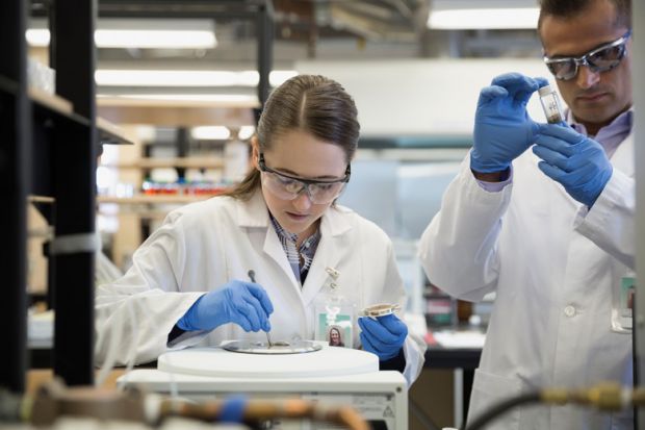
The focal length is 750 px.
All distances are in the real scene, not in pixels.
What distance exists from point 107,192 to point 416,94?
97.5 inches

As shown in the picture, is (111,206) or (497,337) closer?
(497,337)

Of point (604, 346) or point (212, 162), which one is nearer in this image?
point (604, 346)

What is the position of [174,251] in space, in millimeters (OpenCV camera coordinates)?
(-342, 84, 1729)

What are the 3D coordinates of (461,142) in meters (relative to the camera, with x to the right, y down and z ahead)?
(1.08, -0.56, 5.81)

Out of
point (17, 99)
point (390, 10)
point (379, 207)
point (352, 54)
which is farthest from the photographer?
point (352, 54)

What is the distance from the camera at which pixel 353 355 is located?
4.26 feet

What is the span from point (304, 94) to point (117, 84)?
5.90 m

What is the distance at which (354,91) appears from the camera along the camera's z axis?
5621 millimetres

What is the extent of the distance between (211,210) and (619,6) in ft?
3.37

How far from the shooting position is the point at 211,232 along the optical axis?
1.75 meters

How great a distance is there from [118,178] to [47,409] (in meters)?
7.82

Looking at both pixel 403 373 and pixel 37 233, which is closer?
pixel 37 233

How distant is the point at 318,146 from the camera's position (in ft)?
5.25

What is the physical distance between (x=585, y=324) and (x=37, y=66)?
3.96ft

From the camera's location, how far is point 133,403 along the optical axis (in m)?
0.77

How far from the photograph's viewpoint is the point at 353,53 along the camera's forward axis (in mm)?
6816

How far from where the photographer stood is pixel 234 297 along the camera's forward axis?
1511 millimetres

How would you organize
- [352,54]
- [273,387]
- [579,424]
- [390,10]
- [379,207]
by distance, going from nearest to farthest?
1. [273,387]
2. [579,424]
3. [379,207]
4. [390,10]
5. [352,54]

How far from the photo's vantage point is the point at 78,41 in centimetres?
109

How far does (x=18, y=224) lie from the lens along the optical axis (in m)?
0.82

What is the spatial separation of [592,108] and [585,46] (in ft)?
0.49

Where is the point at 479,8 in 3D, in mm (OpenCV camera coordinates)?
(876, -1153, 4199)
